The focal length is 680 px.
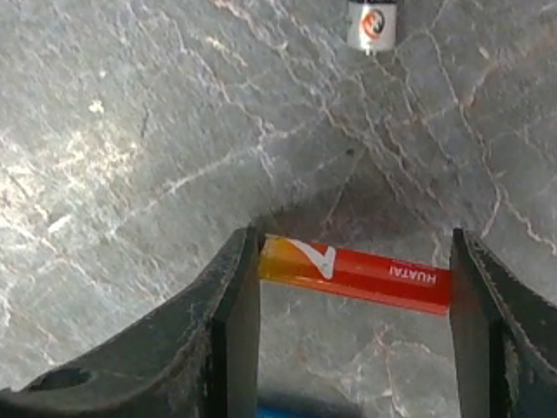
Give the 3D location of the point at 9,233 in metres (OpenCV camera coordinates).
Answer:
(-0.056, 0.005, 0.152)

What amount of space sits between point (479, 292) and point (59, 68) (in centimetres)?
9.2

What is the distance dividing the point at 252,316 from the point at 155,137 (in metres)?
0.060

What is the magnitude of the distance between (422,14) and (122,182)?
2.89 inches

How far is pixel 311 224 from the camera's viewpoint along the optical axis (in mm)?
157

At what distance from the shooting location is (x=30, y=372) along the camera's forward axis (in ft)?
0.543

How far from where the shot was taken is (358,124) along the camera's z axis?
0.486ft

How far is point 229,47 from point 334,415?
0.097 metres

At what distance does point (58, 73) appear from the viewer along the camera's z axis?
14.0cm

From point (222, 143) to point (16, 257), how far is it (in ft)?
0.167

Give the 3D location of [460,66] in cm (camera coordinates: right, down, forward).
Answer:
(4.0, -3.1, 14.5)

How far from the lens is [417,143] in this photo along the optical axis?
0.495ft

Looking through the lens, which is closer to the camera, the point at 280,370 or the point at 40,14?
the point at 280,370

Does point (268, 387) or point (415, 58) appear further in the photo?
point (415, 58)

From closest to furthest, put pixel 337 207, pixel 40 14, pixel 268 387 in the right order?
1. pixel 268 387
2. pixel 40 14
3. pixel 337 207

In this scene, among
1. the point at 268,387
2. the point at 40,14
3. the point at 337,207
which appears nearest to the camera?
the point at 268,387

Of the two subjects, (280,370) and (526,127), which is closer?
(280,370)

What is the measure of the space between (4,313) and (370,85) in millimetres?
95

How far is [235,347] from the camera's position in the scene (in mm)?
88

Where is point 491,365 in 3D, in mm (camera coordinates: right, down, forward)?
(25, 18, 77)

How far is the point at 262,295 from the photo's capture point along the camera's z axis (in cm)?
15.2

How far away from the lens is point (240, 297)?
0.380 feet

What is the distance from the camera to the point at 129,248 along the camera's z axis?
15.6 cm
